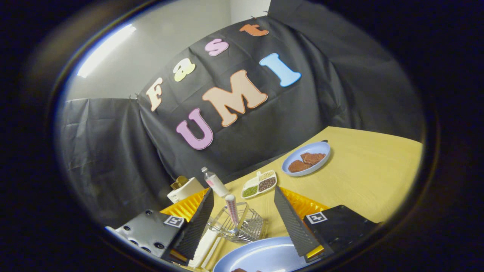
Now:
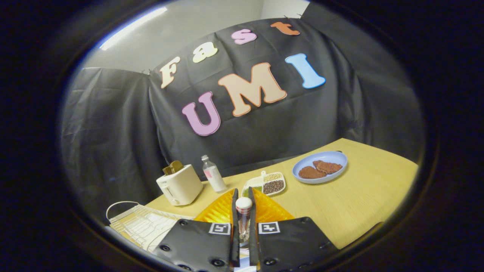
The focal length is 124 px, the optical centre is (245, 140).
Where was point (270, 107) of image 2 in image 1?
[255, 111]
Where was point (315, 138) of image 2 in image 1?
[303, 132]
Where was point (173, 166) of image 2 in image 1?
[179, 181]
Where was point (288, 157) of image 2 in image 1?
[281, 154]
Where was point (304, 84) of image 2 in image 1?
[281, 83]
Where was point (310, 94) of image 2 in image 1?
[289, 91]
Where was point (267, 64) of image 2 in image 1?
[244, 71]
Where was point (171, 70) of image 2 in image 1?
[156, 92]
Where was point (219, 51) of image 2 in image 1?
[197, 66]
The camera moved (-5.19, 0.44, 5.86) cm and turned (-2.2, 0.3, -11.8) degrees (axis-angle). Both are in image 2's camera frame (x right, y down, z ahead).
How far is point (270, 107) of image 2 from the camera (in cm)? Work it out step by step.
Same point in image 1: (255, 111)
Lens distortion: too large to triangulate
Estimated depth ≈ 71.2 cm
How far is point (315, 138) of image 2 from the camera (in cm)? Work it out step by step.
Same point in image 1: (303, 132)
Lens distortion: too large to triangulate
Estimated depth ≈ 66.3 cm
